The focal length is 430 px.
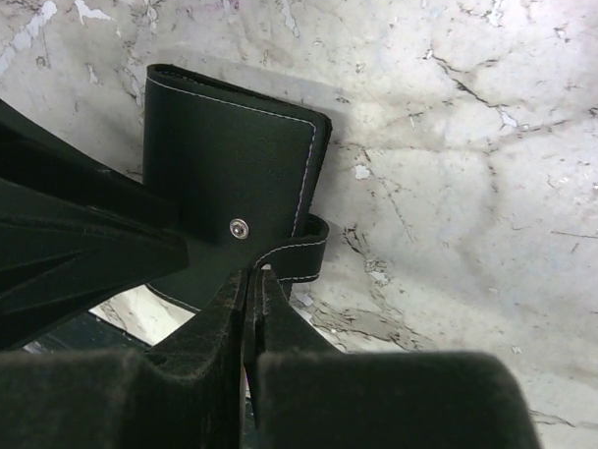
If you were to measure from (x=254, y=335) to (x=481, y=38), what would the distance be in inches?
4.33

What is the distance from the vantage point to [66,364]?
0.106ft

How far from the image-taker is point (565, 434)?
0.18m

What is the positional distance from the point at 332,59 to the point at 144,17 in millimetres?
78

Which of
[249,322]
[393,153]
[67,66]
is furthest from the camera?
[67,66]

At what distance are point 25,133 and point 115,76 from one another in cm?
5.8

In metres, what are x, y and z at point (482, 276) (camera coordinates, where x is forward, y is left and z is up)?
(0.163, -0.068, -0.019)

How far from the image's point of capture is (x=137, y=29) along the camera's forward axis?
0.546 feet

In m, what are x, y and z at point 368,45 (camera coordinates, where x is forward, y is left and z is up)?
(0.142, -0.023, 0.059)

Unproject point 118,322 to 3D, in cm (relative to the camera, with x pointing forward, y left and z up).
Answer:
(25.4, 11.1, -6.0)

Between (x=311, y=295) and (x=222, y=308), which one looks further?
(x=311, y=295)

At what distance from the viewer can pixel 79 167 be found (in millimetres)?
145

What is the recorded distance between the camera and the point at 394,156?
155mm

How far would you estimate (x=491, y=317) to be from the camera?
0.17 meters

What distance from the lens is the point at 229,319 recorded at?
3.71 inches

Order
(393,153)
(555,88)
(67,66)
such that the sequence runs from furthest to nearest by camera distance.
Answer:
(67,66), (393,153), (555,88)

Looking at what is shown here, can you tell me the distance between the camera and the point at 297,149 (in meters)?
0.15

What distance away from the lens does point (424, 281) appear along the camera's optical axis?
17.2cm

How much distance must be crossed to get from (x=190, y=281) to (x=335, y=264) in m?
0.07

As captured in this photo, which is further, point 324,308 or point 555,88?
point 324,308

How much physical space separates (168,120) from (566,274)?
0.503 feet

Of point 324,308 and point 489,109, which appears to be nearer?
point 489,109

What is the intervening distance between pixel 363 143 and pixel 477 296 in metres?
0.07
